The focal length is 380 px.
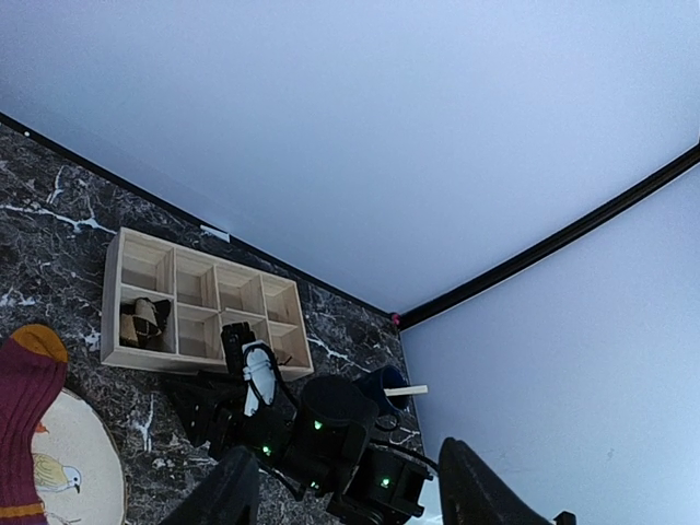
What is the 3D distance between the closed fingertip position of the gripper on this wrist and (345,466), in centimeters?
24.9

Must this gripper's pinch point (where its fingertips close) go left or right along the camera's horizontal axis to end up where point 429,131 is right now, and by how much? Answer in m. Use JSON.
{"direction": "right", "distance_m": 0.136}

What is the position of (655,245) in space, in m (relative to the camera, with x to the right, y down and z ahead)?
(0.721, -0.042, 0.650)

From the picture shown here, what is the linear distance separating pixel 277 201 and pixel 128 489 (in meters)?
0.484

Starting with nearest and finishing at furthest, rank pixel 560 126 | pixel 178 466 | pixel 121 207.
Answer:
pixel 178 466, pixel 121 207, pixel 560 126

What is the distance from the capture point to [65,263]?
0.373 metres

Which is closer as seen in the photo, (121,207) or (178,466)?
(178,466)

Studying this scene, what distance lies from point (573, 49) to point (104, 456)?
2.648ft

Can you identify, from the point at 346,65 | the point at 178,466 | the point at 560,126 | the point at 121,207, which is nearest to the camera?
the point at 178,466

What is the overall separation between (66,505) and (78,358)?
164mm

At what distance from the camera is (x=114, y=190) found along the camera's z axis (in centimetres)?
47.8

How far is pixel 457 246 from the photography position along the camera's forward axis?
2.639ft

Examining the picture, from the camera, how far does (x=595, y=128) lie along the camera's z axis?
0.566m

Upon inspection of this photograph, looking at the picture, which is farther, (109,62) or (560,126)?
(560,126)

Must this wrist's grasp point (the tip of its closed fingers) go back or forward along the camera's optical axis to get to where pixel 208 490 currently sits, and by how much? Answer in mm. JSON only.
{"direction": "back", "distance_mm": 26}

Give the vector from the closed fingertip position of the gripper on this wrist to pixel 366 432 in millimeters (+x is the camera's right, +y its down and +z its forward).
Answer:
(20, 91, 206)

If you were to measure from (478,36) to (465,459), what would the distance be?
0.523m

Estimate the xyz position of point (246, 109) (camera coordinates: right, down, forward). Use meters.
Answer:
(-0.130, -0.212, 0.477)

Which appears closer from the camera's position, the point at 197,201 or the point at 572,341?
the point at 197,201

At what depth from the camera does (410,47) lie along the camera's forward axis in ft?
1.425

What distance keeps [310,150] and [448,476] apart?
0.526 meters

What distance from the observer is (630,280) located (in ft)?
2.203

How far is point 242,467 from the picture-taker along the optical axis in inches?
3.00

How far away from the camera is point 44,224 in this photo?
36.6 cm

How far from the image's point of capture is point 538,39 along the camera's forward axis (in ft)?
1.401

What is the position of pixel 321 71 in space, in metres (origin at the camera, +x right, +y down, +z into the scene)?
(-0.026, -0.253, 0.450)

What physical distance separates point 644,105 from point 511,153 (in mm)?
324
